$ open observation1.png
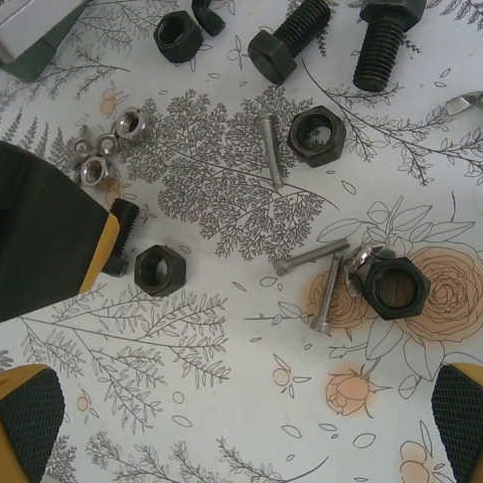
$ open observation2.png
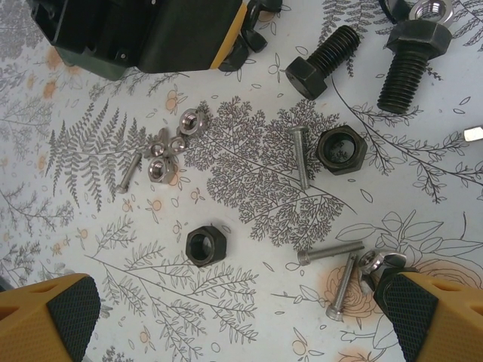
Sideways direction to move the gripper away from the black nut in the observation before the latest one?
left

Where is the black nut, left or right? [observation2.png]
right

